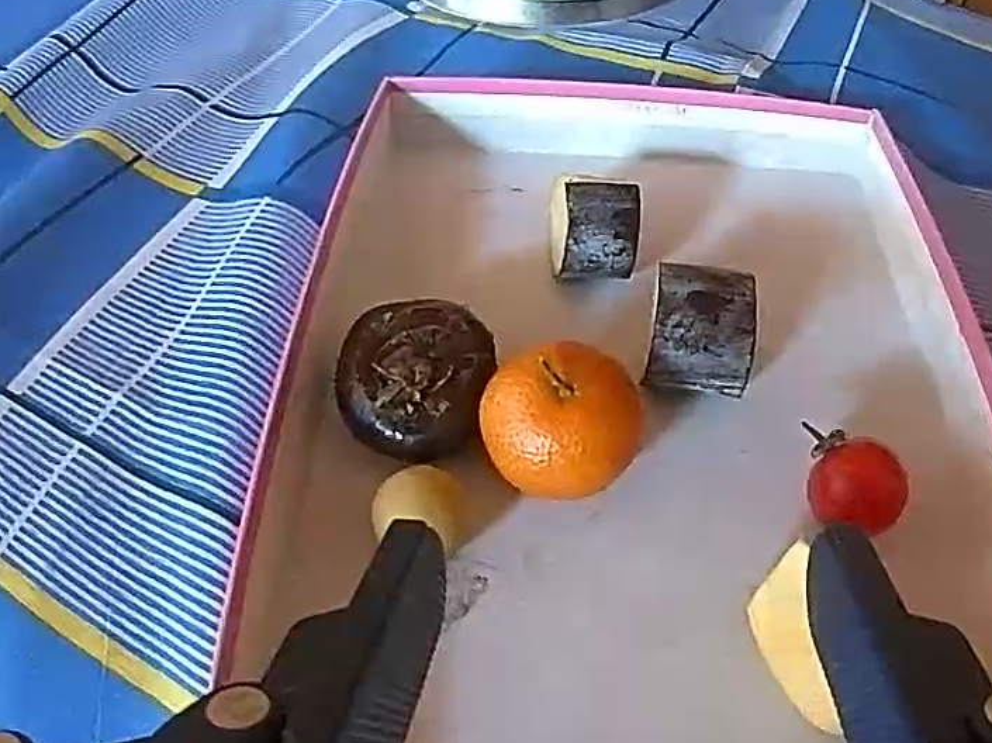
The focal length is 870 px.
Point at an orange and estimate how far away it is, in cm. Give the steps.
Position in the image: (560, 420)
Opposite edges: (477, 420), (646, 420)
Span in the image = 646 − 477 = 169 px
True span ≈ 4.0 cm
Distance from the camera = focal length × true span / span in the image = 870 × 4.0 / 169 = 20.6 cm
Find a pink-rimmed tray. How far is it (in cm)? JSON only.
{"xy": [958, 324], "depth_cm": 24.3}
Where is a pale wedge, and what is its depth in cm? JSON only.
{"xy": [785, 649], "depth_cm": 18.0}
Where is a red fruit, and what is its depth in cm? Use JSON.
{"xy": [859, 483], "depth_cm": 20.5}
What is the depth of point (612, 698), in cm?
18.2
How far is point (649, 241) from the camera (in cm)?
29.3
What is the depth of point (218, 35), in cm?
37.3
